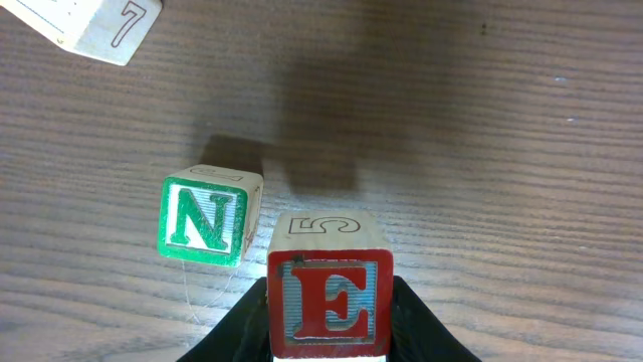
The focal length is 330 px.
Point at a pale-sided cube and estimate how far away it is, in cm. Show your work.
Location: (329, 250)
Edge pixels: (267, 284), (392, 284)
Span in pixels = 392 − 267 = 125 px
Physical span ≈ 3.0 cm
Depth = focal length × physical span ÷ span in pixels = 330 × 3.0 ÷ 125 = 7.9 cm
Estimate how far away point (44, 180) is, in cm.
13.8
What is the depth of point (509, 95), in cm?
13.4
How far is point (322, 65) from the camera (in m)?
0.131
